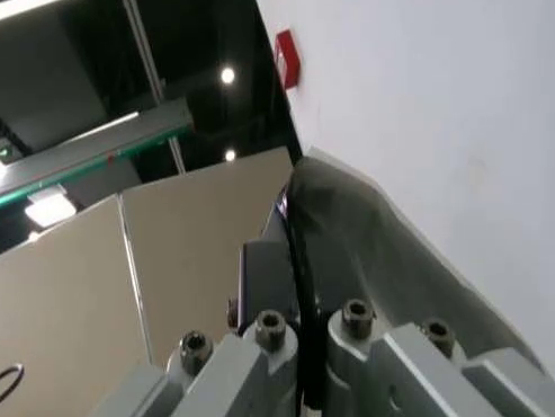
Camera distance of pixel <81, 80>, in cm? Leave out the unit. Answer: 388.7
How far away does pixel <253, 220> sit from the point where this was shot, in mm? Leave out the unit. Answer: 2614
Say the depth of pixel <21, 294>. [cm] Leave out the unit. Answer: 232.3
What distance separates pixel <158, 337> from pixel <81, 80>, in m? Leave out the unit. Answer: 2.713
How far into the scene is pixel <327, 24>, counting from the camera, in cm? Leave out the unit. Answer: 75.3
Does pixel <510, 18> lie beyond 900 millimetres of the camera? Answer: no
